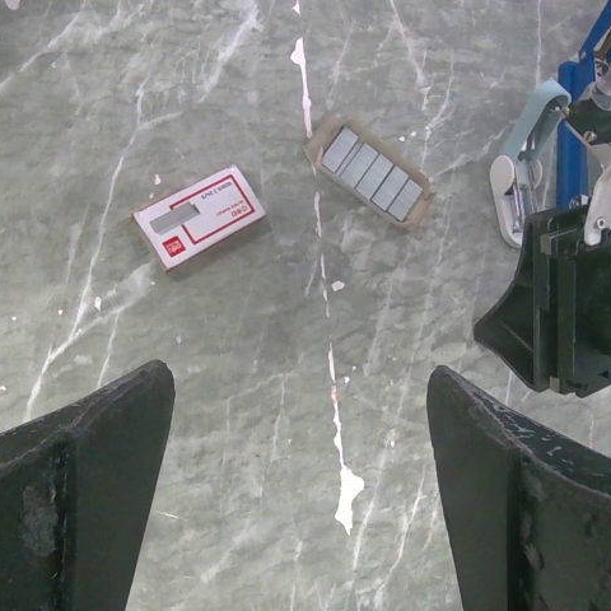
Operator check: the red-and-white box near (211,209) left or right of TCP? Left.
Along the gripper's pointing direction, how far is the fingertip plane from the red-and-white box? 16.8 centimeters.
